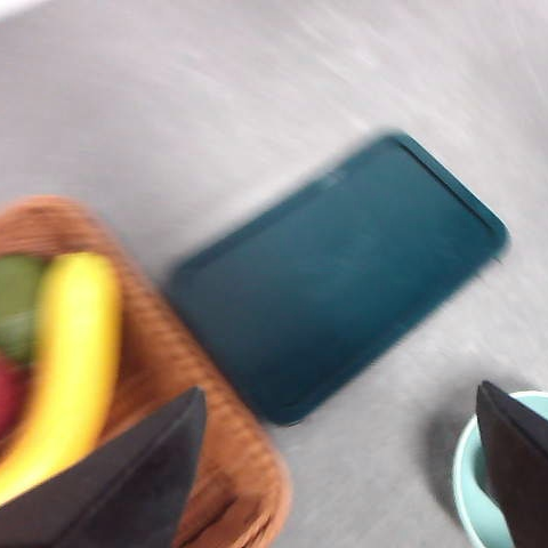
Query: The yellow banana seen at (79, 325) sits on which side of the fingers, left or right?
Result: left
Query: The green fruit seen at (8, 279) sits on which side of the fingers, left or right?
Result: left
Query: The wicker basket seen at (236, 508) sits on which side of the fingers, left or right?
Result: left
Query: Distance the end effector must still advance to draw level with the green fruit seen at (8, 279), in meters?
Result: 0.223 m
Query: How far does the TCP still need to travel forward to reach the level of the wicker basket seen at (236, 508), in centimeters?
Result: 15.4 cm
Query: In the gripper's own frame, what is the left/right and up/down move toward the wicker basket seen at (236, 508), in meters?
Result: 0.069 m to the left, 0.185 m down
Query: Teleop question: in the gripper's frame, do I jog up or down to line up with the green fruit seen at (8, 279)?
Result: down
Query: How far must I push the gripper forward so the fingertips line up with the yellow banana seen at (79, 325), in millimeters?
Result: 203 mm
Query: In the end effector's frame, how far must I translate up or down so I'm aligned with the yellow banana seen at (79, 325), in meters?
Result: 0.080 m down
